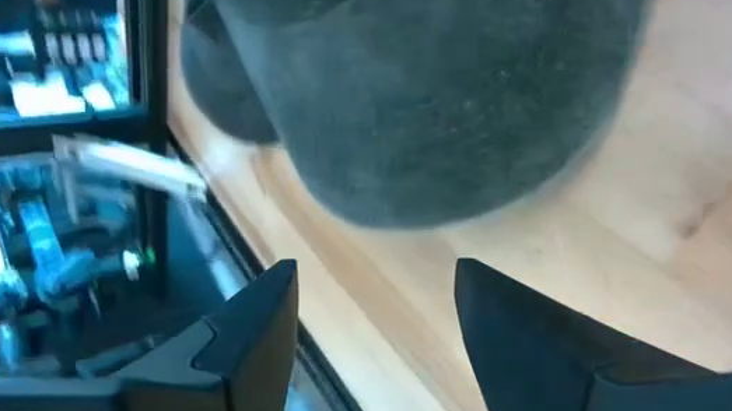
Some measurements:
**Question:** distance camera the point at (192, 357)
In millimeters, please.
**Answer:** Around 60 mm.

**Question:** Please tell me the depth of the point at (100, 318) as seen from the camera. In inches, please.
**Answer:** Roughly 22.4 in from the viewpoint.

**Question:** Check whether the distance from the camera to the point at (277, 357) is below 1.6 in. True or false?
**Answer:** false

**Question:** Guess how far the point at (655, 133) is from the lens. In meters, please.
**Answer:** 0.129 m.

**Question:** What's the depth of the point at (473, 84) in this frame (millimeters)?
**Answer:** 129 mm from the camera.

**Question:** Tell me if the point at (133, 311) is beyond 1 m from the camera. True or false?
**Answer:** false

